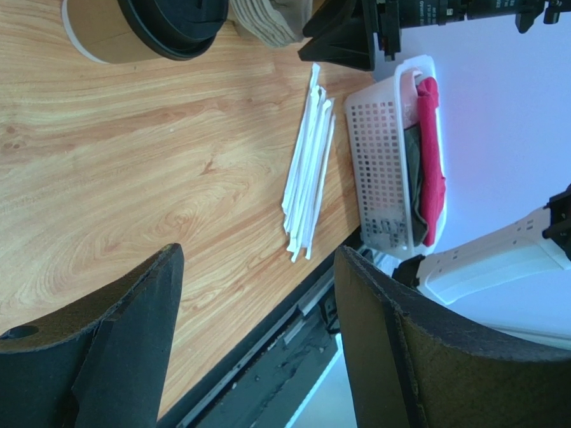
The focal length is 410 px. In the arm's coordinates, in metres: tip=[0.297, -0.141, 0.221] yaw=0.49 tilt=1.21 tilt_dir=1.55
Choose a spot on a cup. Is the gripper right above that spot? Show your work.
Cup: pixel (142, 15)
Where the gripper would land: (10, 243)
Error right in the picture ≈ 0.031 m
Error up in the picture ≈ 0.143 m
Picture right, in the arm's axes = (cos(yaw), sin(yaw)) = (cos(0.49), sin(0.49)) = (0.882, 0.471)
Picture up, in the arm's axes = (-sin(yaw), cos(yaw)) = (-0.471, 0.882)
Move = error right · picture right + error up · picture up = 0.031 · (0.882, 0.471) + 0.143 · (-0.471, 0.882) = (-0.040, 0.141) m
Goal = tip + move = (0.297, -0.141) + (-0.040, 0.141) = (0.257, 0.000) m
Distance to move = √((-0.040)² + 0.141²) = 0.147 m
Lined up (within 0.02 m)? 0.147 ≥ 0.02, so no
